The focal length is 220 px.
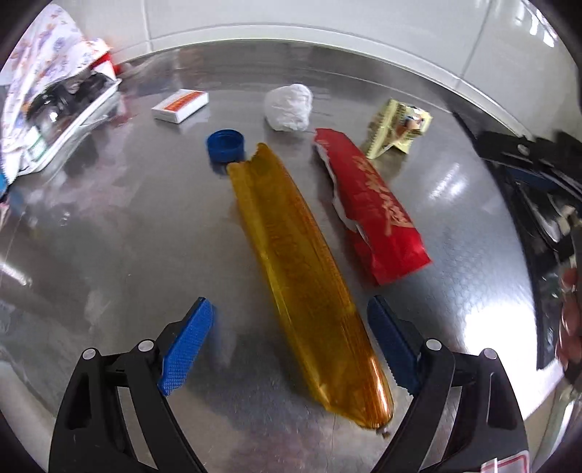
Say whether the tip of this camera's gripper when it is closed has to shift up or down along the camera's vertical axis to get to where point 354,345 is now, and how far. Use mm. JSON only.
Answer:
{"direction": "down", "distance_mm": 18}

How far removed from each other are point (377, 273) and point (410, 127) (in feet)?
0.436

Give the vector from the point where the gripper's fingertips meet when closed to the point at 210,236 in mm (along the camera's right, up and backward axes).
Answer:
(-52, 36, -11)

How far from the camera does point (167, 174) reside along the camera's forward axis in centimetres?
16.5

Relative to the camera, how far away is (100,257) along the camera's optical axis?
0.125 meters

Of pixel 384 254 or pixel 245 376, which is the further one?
pixel 384 254

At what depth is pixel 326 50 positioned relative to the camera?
0.865 ft

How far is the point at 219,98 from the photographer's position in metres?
0.229

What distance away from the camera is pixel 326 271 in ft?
0.372

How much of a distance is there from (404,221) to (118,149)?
0.287 meters

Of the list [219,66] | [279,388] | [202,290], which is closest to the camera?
[279,388]

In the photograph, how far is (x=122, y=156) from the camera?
175 millimetres

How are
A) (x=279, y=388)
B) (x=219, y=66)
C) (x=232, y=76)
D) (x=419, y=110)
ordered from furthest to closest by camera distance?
1. (x=219, y=66)
2. (x=232, y=76)
3. (x=419, y=110)
4. (x=279, y=388)

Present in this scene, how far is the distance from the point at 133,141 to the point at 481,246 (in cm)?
38.0

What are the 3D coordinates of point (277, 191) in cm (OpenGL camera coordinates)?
(-0.7, 2.9, -13.7)

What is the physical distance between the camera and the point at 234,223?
0.485 feet

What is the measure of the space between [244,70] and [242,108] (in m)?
0.142

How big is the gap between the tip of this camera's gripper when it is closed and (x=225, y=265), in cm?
4.4

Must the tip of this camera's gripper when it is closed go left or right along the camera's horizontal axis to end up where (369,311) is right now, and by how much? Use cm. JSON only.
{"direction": "right", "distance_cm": 4.2}

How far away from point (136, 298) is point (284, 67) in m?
0.383

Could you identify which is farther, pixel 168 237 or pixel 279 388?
pixel 168 237

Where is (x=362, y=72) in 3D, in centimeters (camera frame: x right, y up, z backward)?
(12.5, 28.3, -28.9)

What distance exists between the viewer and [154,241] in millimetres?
136

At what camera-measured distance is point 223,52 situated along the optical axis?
27.2cm

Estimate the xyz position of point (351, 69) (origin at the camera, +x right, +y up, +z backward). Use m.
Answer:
(0.104, 0.286, -0.289)

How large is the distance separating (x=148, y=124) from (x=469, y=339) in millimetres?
381

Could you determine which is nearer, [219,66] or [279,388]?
[279,388]
